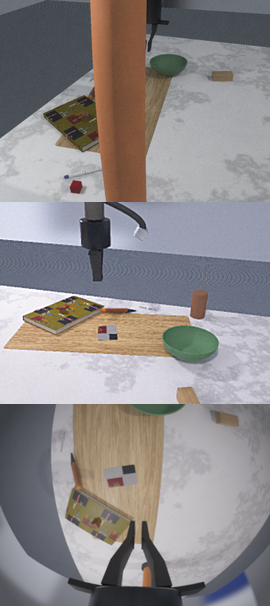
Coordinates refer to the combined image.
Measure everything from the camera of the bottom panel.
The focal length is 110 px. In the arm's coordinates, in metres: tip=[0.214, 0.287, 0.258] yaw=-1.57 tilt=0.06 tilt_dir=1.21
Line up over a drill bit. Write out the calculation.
Drill bit: pixel (62, 443)
Where the gripper would land: (143, 482)
Error right in the image ≈ -0.234 m
Error up in the image ≈ 0.127 m
Image right, in the arm's axes = (cos(yaw), sin(yaw)) = (cos(-1.57), sin(-1.57)) = (0.001, -1.000)
Image up, in the arm's axes = (-sin(yaw), cos(yaw)) = (1.000, 0.001)
Move = error right × image right + error up × image up = -0.234 × (0.001, -1.000) + 0.127 × (1.000, 0.001) = (0.127, 0.234) m
Goal = tip + move = (0.214, 0.287) + (0.127, 0.234) = (0.341, 0.521) m
Length of the move = √(0.127² + 0.234²) = 0.266 m
Lined up before moving (within 0.02 m)? 0.266 ≥ 0.02, so no
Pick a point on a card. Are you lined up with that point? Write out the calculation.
Card: pixel (120, 476)
Where the gripper would land: (143, 482)
Error right in the image ≈ -0.060 m
Error up in the image ≈ 0.016 m
Image right, in the arm's axes = (cos(yaw), sin(yaw)) = (cos(-1.57), sin(-1.57)) = (0.001, -1.000)
Image up, in the arm's axes = (-sin(yaw), cos(yaw)) = (1.000, 0.001)
Move = error right × image right + error up × image up = -0.060 × (0.001, -1.000) + 0.016 × (1.000, 0.001) = (0.016, 0.060) m
Goal = tip + move = (0.214, 0.287) + (0.016, 0.060) = (0.230, 0.347) m
Length of the move = √(0.016² + 0.060²) = 0.062 m
Lined up (within 0.02 m)? 0.062 ≥ 0.02, so no
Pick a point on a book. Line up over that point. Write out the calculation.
Book: pixel (93, 511)
Where the gripper would land: (143, 482)
Error right in the image ≈ -0.149 m
Error up in the image ≈ -0.089 m
Image right, in the arm's axes = (cos(yaw), sin(yaw)) = (cos(-1.57), sin(-1.57)) = (0.001, -1.000)
Image up, in the arm's axes = (-sin(yaw), cos(yaw)) = (1.000, 0.001)
Move = error right × image right + error up × image up = -0.149 × (0.001, -1.000) + (-0.089) × (1.000, 0.001) = (-0.089, 0.149) m
Goal = tip + move = (0.214, 0.287) + (-0.089, 0.149) = (0.125, 0.436) m
Length of the move = √((-0.089)² + 0.149²) = 0.174 m
Lined up before moving (within 0.02 m)? 0.174 ≥ 0.02, so no
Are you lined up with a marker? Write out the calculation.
Marker: pixel (75, 472)
Where the gripper would land: (143, 482)
Error right in the image ≈ -0.189 m
Error up in the image ≈ 0.035 m
Image right, in the arm's axes = (cos(yaw), sin(yaw)) = (cos(-1.57), sin(-1.57)) = (0.001, -1.000)
Image up, in the arm's axes = (-sin(yaw), cos(yaw)) = (1.000, 0.001)
Move = error right × image right + error up × image up = -0.189 × (0.001, -1.000) + 0.035 × (1.000, 0.001) = (0.035, 0.189) m
Goal = tip + move = (0.214, 0.287) + (0.035, 0.189) = (0.249, 0.476) m
Length of the move = √(0.035² + 0.189²) = 0.192 m
Lined up (within 0.02 m)? 0.192 ≥ 0.02, so no
